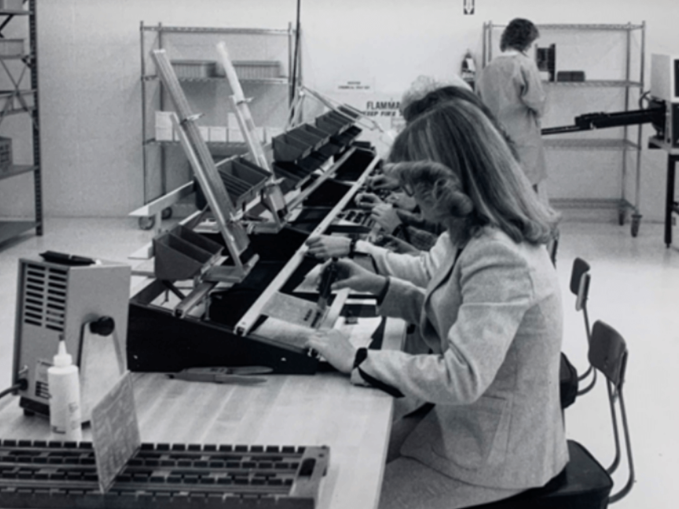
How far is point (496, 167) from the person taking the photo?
7.15 feet

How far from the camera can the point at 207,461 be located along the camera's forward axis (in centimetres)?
180

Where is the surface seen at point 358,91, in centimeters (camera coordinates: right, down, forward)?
(14, -117, 804)

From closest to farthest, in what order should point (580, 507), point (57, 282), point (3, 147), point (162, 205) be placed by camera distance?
point (57, 282), point (580, 507), point (162, 205), point (3, 147)

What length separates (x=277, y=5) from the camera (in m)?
8.22

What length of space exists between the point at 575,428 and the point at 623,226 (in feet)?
14.1

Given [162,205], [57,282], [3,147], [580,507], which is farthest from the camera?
[3,147]

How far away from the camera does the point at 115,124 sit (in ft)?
27.4

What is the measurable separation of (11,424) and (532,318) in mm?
1000

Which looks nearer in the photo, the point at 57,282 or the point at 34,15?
the point at 57,282

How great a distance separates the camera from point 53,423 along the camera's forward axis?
2004 mm

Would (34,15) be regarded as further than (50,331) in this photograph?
Yes

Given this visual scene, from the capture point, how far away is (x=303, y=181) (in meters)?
4.19

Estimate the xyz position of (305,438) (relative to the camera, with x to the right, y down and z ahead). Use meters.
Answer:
(-0.06, 0.34, 2.04)

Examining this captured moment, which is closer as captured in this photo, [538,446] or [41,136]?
[538,446]

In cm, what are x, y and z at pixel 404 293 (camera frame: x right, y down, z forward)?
(16, 10, 274)

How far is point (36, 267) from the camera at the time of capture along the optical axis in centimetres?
202

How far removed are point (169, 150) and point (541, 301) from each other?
6.49m

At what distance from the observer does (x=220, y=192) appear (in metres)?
2.74

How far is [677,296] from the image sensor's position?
6.03 metres

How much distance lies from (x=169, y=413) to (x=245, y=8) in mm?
6447

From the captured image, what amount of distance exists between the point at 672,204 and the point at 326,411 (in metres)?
5.58

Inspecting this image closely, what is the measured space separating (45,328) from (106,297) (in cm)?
12
